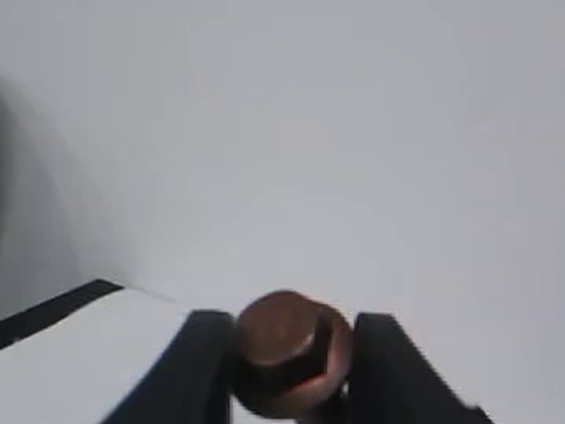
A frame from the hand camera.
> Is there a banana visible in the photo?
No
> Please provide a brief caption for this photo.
Copper-colored object between dark gripper fingers
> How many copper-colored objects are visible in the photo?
One
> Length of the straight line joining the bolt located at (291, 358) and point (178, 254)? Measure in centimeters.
73.0 cm
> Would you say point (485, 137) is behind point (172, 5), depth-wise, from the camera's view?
no
